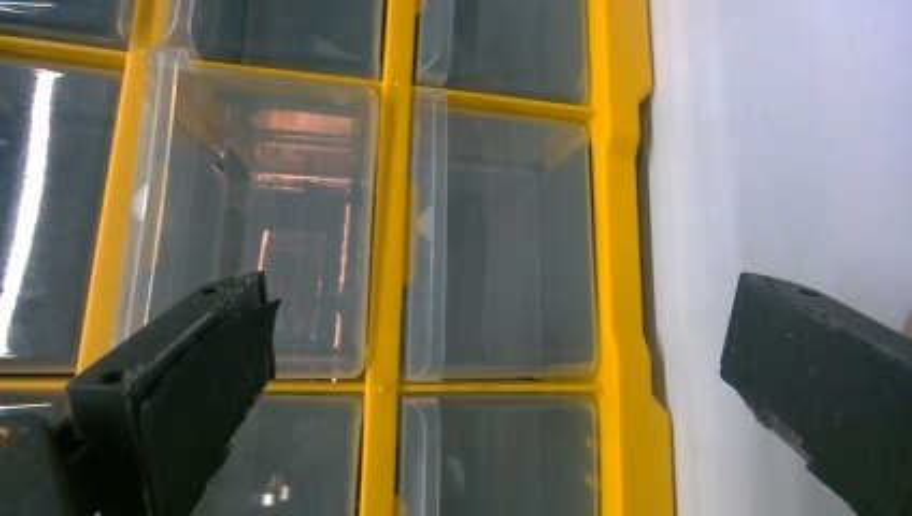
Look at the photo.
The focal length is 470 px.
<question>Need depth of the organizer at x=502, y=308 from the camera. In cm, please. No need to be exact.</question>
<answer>It's about 19 cm away.</answer>
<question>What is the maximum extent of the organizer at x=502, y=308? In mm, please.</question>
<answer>Around 111 mm, longest side.</answer>
